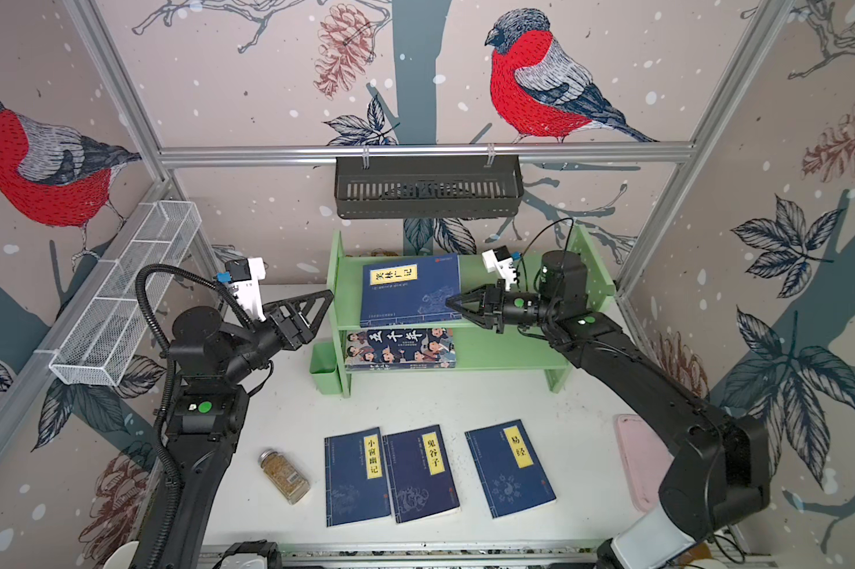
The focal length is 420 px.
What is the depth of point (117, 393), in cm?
83.7
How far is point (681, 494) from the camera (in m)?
0.47
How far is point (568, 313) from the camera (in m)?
0.65
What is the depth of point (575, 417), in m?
0.97
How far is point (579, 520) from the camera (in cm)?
82.2
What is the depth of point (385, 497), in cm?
83.5
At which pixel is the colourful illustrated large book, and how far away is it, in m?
(381, 348), 0.904 m
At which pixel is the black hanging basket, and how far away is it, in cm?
(361, 190), 94.8 cm
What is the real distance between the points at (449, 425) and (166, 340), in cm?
63.2
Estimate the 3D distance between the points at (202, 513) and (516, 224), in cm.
96.5
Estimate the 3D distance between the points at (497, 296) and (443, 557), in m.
0.51
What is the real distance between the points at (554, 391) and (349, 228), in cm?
65.7
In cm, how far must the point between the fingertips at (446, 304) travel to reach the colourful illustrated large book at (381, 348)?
21.6
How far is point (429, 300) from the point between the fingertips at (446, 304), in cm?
3.3
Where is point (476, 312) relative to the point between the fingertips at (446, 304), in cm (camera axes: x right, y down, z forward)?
4.6, 1.7, -4.4
